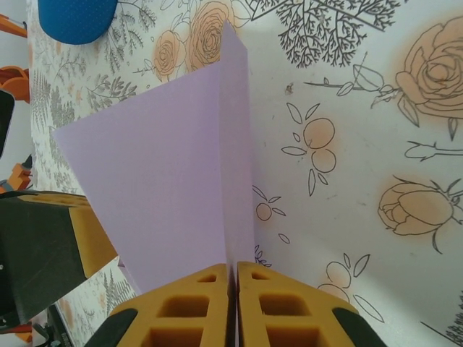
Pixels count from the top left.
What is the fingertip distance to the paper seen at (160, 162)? Approx. 5.5 centimetres.
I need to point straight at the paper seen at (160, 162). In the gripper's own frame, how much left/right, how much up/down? 3.0 centimetres left / 2.4 centimetres up.
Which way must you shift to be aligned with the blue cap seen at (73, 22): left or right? Left.
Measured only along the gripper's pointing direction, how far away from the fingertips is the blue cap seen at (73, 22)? Approx. 19.7 centimetres.
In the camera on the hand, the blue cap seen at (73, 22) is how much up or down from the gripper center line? 8.1 centimetres up.
